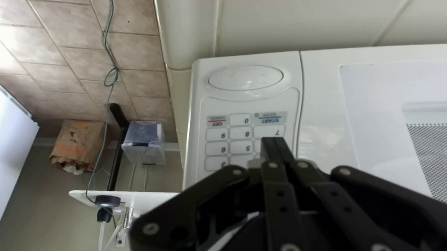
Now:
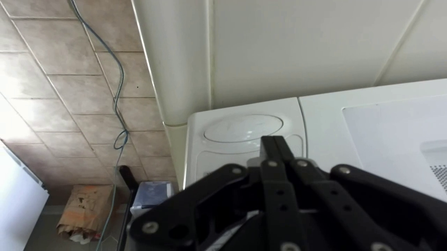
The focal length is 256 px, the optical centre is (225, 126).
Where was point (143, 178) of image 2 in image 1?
[134, 117]
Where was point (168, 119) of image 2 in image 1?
[172, 63]
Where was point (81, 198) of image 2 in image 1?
[72, 133]
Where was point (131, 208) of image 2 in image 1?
[122, 145]
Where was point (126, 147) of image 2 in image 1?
[116, 85]
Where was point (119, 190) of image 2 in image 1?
[110, 127]
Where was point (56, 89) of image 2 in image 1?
[39, 17]
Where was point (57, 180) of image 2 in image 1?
[47, 114]
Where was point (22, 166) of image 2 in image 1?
[9, 96]
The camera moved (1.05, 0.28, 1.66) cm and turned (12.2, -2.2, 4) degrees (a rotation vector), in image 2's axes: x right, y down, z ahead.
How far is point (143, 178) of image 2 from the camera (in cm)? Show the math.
Match in image 1: (134, 117)
Lens distortion: small
Without the rotation = (134, 117) rotated by (-12.2, 2.2, -4) degrees = (145, 178)
Shift in x = 145 − 143 = 2 px, too small to triangulate
Estimated depth ≈ 215.3 cm
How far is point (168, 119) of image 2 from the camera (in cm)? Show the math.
Match in image 1: (172, 63)
Lens distortion: small
Without the rotation = (172, 63) rotated by (-12.2, 2.2, -4) degrees = (181, 122)
Shift in x = 181 − 168 = 13 px
Pixels from centre = 181 − 225 = -44 px
Depth = (focal length × move right − pixels from centre × move ahead) / shift = (256 × 1.05 − (-44) × 1.66) / 13 = (268.8 − (-73.04)) / 13 = 341.84 / 13 = 26.3 cm
